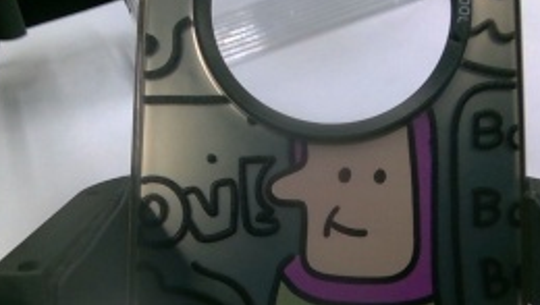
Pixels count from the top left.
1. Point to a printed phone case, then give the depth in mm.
[331, 235], 74 mm
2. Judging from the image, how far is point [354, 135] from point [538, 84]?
244 mm
